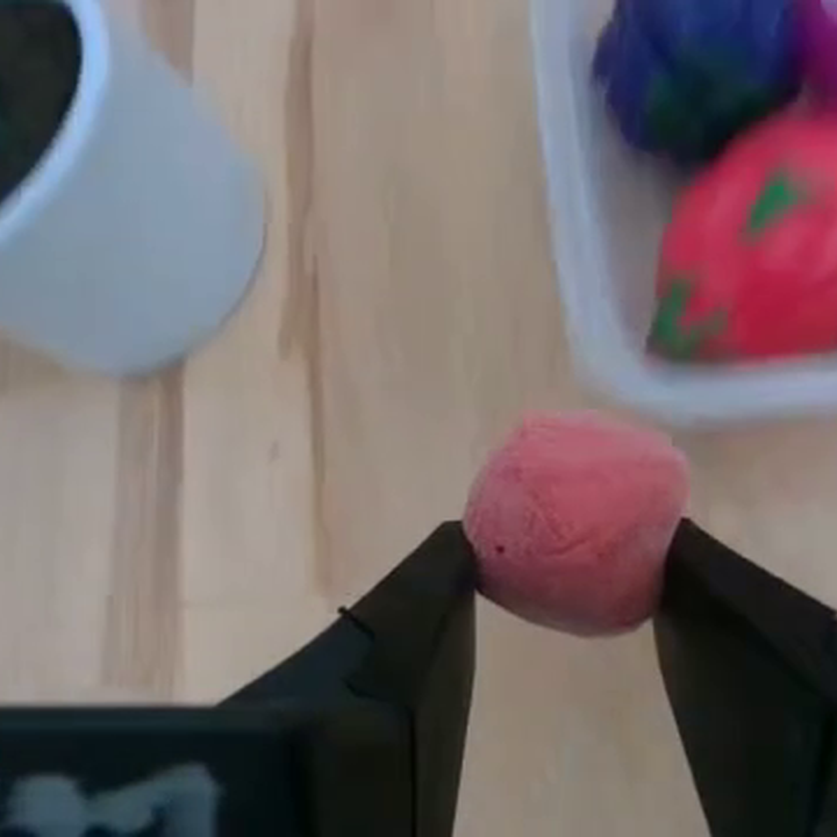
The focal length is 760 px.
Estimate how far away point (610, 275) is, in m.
0.208
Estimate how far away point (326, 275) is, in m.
0.236
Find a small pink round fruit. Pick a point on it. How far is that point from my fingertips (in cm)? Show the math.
Where the fingertips would meet: pixel (558, 551), depth ≈ 10.9 cm
Small pink round fruit: pixel (577, 517), depth ≈ 9.2 cm
Forward = object depth - fingertip depth = 9.2 - 10.9 = -1.7 cm
Right of the fingertips ≈ 0.1 cm
Down from the fingertips ≈ -0.7 cm
Straight-line distance = sqrt(forward^2 + right^2 + down^2) = sqrt((-1.7)^2 + 0.1^2 + (-0.7)^2) = 1.8 cm
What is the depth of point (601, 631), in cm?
9.4
